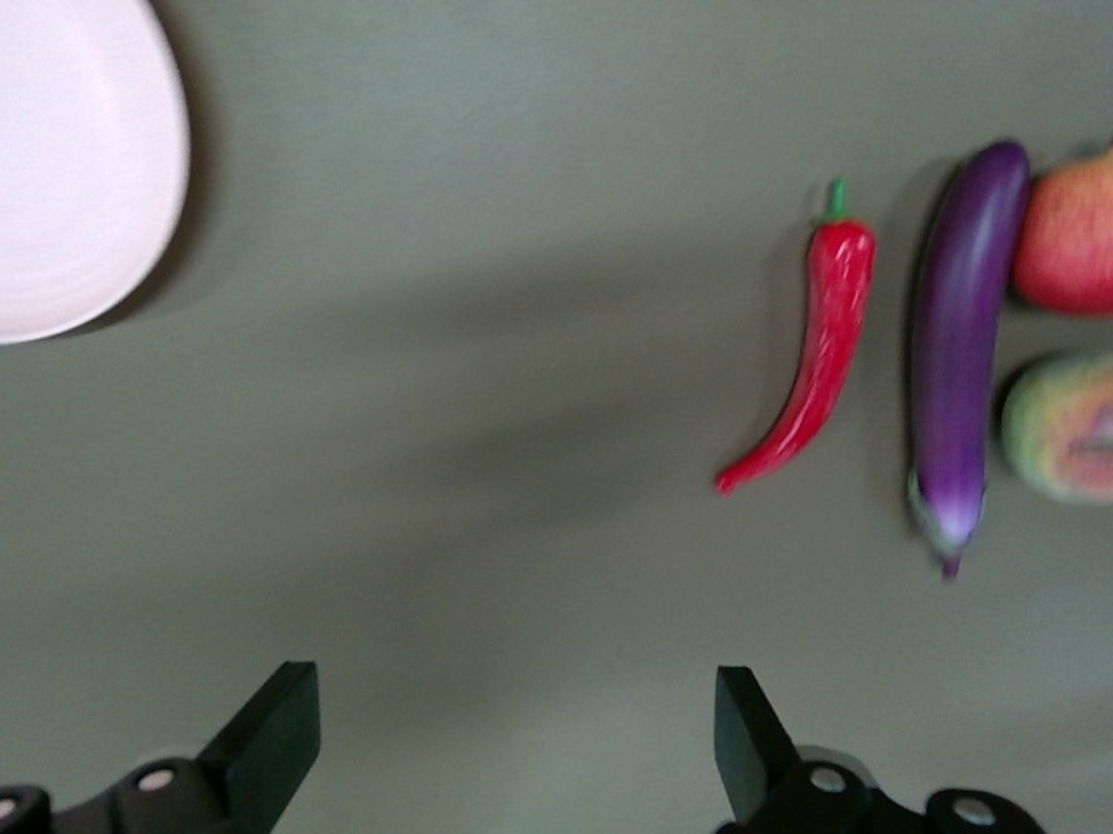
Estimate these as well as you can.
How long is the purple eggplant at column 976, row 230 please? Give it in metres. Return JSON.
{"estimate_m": 0.220}
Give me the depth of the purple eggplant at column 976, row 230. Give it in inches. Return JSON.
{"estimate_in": 12.4}
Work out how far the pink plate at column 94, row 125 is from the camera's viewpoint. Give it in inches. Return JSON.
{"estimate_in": 11.3}
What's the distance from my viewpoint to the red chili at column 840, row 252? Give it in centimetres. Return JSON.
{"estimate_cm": 32.7}
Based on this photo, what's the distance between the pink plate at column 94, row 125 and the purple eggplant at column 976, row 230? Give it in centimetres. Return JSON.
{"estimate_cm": 39.8}
